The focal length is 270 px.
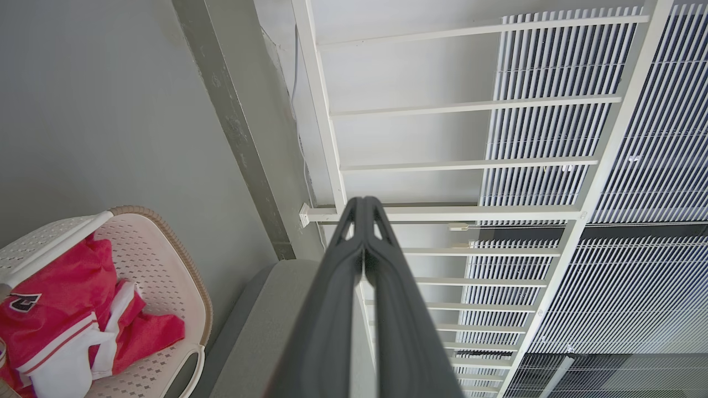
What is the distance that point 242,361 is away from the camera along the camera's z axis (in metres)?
0.546

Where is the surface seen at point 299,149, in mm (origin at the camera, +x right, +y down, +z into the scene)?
(-209, -162, 1063)

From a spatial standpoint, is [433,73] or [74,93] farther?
[433,73]

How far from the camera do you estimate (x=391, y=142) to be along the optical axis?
109.1 cm

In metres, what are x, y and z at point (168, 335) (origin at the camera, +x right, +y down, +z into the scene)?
(-0.307, 0.242, 0.439)

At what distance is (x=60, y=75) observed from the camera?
0.368 m

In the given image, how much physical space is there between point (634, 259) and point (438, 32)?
3.984ft

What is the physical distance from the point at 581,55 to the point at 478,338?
1331 millimetres

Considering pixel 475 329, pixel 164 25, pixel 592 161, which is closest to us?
pixel 164 25

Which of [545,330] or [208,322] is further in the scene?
[545,330]

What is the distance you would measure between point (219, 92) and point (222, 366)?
2.050 feet

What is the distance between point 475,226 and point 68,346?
112.8cm

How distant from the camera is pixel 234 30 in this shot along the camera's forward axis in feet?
2.186

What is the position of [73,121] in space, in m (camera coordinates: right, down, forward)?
(-0.419, -0.104, 0.387)

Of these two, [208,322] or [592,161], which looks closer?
[208,322]

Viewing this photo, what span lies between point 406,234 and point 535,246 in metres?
0.517

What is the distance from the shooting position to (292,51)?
911 millimetres

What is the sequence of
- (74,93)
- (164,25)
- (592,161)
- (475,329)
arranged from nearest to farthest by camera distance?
(74,93)
(164,25)
(592,161)
(475,329)

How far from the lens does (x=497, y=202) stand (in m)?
0.964

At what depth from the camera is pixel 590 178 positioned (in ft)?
2.682

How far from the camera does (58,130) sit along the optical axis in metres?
0.367

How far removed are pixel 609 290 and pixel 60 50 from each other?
1.866m

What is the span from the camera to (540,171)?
0.875 m
